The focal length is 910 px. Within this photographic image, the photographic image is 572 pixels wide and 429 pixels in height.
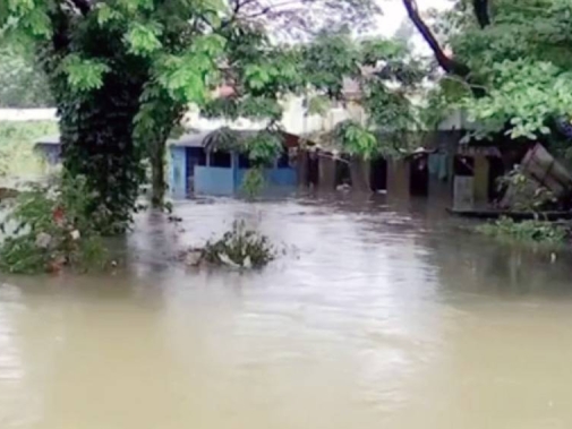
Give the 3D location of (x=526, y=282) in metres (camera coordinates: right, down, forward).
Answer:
(2.62, 0.74, 9.90)

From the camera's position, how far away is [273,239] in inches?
517

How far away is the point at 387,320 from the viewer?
7720 mm

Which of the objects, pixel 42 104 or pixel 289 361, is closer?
pixel 289 361

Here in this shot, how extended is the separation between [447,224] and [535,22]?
7156 mm

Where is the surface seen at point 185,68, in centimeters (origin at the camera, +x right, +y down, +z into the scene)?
(-83, -121, 750)

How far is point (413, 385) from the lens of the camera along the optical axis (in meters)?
5.77

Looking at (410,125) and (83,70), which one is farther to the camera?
(410,125)

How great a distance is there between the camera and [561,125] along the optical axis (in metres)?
13.5

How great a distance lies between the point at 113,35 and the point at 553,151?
10.7 metres

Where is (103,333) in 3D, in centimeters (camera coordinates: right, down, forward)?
(-144, 94, 720)

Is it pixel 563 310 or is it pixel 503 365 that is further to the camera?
pixel 563 310

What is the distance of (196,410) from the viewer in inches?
207

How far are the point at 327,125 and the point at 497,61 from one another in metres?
14.8

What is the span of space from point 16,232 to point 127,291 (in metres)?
2.30

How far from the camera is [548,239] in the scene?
13.5 metres

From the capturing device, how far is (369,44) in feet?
32.7

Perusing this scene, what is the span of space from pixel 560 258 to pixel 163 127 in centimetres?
540

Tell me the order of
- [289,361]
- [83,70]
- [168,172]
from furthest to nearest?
[168,172], [83,70], [289,361]

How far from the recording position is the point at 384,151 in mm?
11428

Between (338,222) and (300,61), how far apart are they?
718 centimetres

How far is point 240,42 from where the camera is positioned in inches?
347

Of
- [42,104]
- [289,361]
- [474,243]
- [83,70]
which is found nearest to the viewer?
[289,361]
